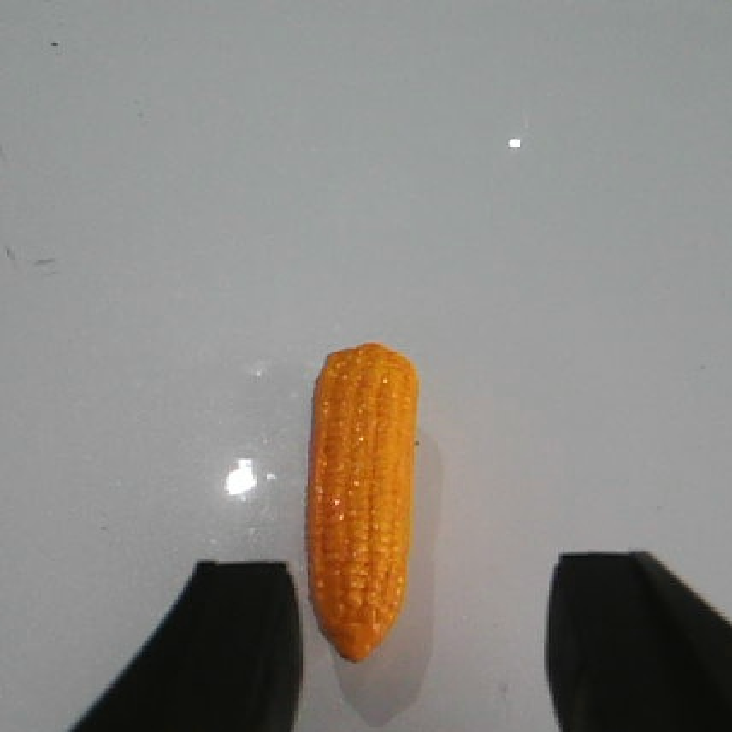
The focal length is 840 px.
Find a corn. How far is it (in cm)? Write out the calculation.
Location: (366, 385)
Opposite edges: (353, 659), (366, 344)
Size in pixels = √((366 - 353)² + (659 - 344)²) = 315 px
Real size ≈ 13.3 cm
Distance from the camera = focal length · real size / size in pixels = 840 · 13.3 / 315 = 35.5 cm
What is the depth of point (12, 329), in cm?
43.4
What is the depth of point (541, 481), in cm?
37.7
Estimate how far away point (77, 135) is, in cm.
52.9
